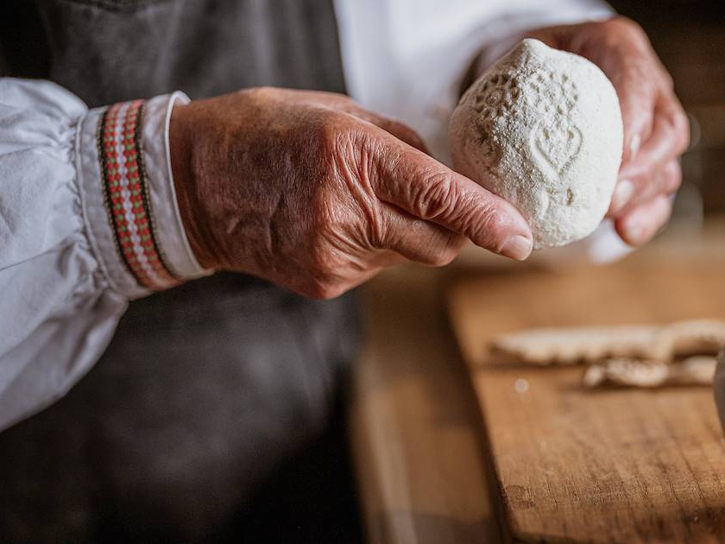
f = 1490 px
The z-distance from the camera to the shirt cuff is 23.5 inches.
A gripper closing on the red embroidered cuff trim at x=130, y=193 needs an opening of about 0.6 inches.
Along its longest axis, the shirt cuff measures 3.0 inches.
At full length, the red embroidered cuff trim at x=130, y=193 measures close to 2.9 inches.
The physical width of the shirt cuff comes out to 1.5 inches.
